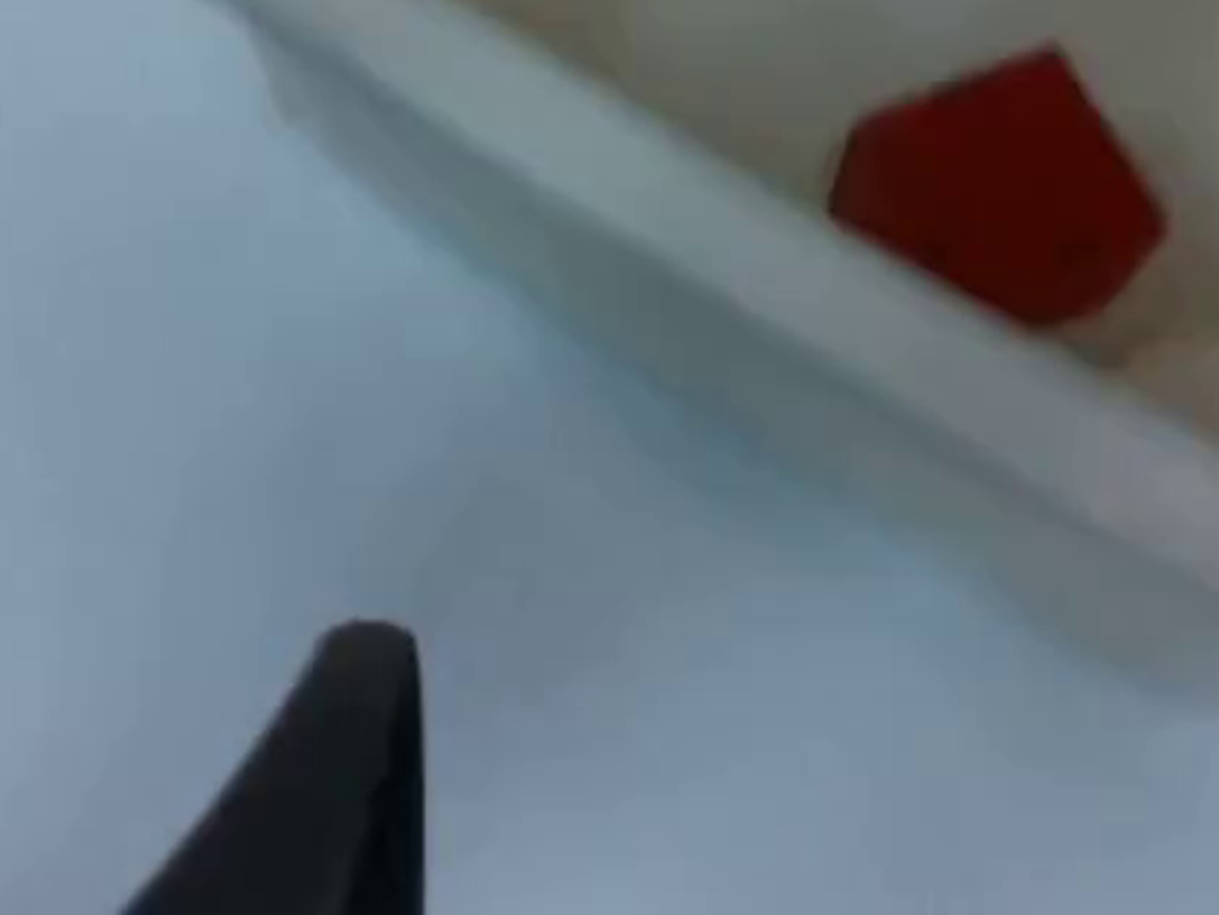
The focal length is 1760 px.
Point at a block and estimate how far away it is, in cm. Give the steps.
Pixel: (997, 180)
Edges: (920, 94), (1071, 320)
Span in the image = √((1071 - 920)² + (320 - 94)²) = 272 px
Actual span ≈ 5.9 cm
Distance = focal length · actual span / span in the image = 1760 · 5.9 / 272 = 38.2 cm
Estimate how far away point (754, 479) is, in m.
0.417
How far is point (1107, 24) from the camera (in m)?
0.453
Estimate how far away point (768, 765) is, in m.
0.392
